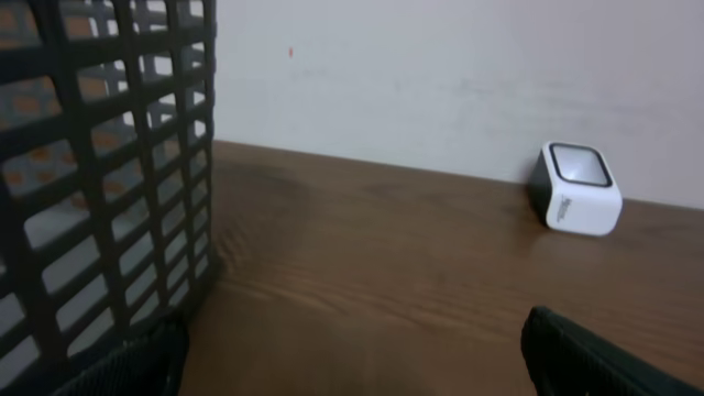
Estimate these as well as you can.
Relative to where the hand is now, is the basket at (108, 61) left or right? Left, I think.
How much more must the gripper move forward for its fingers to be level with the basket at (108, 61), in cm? About 8.4 centimetres, forward only.
